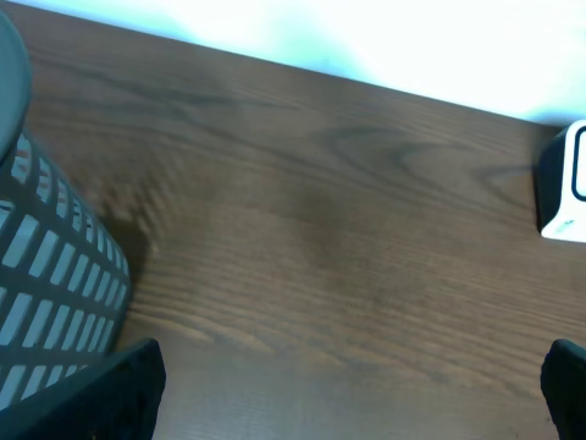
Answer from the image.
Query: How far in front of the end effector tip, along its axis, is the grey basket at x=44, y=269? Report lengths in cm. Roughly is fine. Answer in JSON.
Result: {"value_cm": 12}
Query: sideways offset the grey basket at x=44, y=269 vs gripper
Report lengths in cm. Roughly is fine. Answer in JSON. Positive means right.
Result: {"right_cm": -18}
